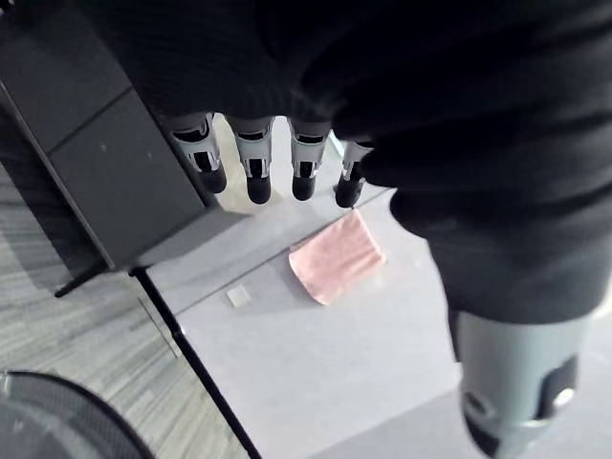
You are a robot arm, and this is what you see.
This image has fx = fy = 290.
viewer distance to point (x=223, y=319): 129.6 cm
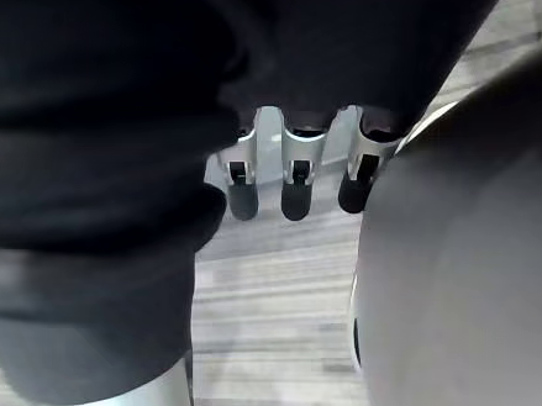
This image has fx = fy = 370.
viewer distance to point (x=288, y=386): 64.9 cm
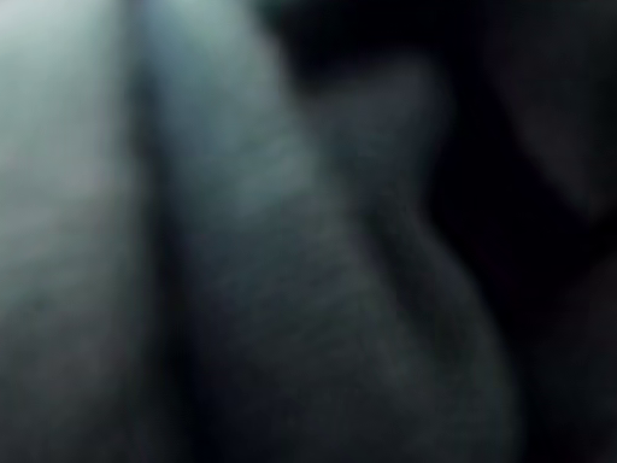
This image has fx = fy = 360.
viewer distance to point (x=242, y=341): 5.3 cm
